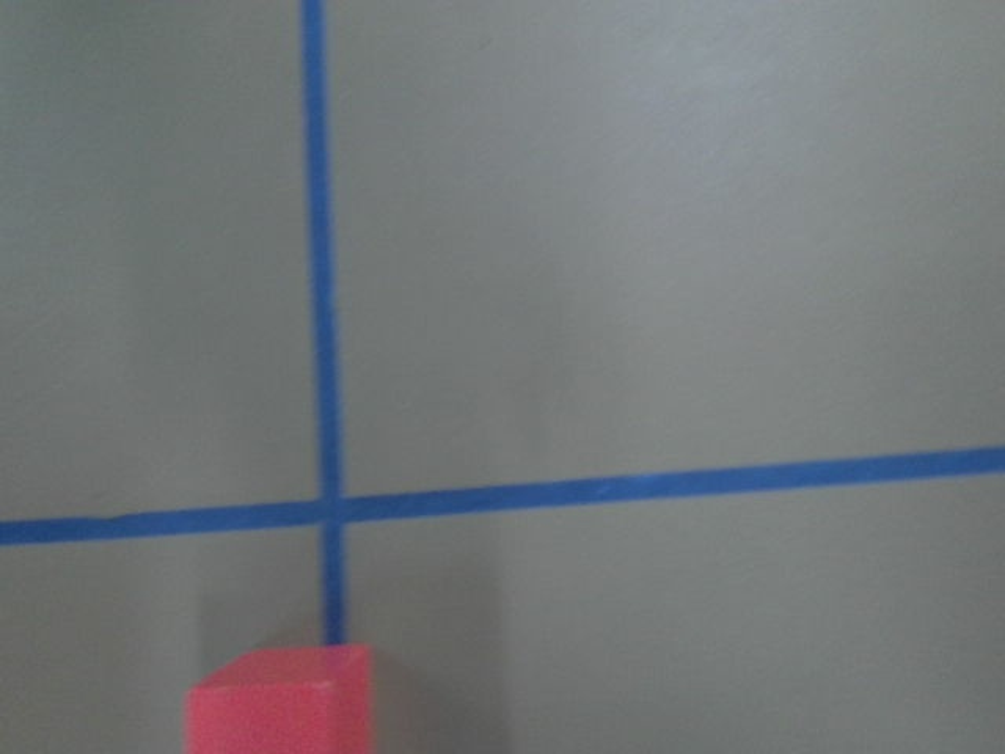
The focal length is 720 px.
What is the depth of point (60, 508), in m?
0.306
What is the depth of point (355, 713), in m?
0.269
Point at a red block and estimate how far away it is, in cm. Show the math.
Pixel: (277, 699)
Endpoints: (187, 699), (369, 699)
Apparent size = 369 − 187 = 182 px
Actual size ≈ 6.7 cm
Distance from the camera = focal length × actual size ÷ apparent size = 720 × 6.7 ÷ 182 = 26.5 cm
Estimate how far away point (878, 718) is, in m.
0.273
